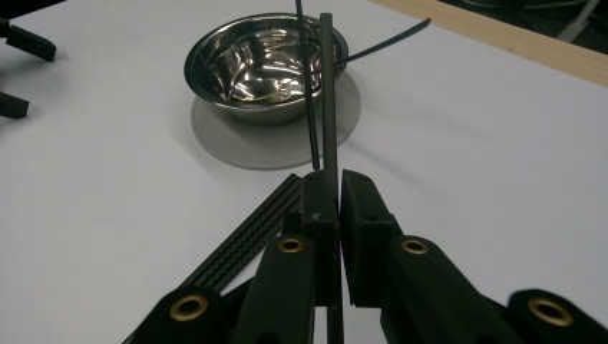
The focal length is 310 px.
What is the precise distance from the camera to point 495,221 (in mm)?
218

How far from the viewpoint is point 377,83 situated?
0.31 metres

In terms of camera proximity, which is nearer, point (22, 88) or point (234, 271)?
point (234, 271)

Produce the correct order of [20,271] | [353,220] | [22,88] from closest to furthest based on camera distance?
[353,220] → [20,271] → [22,88]

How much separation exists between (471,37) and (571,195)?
0.24 m

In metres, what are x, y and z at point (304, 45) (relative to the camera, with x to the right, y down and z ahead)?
(0.001, -0.118, 0.291)

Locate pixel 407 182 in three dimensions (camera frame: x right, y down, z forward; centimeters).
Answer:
(8.1, 0.8, 24.0)

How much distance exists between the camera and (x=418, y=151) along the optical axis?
0.26 m

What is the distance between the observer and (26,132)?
29.6 cm

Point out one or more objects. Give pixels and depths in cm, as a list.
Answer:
- grey round mat (237, 146): 26.5 cm
- thin black stick (327, 92): 12.3 cm

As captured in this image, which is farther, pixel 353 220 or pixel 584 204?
pixel 584 204

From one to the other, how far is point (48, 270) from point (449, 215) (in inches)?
11.16

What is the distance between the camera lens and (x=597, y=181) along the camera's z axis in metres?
0.23

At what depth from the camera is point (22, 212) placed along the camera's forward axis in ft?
0.79

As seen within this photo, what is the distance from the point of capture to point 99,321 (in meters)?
0.19

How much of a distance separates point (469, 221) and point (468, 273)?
0.126 feet

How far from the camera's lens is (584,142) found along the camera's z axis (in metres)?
0.26

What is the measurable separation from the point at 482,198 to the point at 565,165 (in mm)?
78
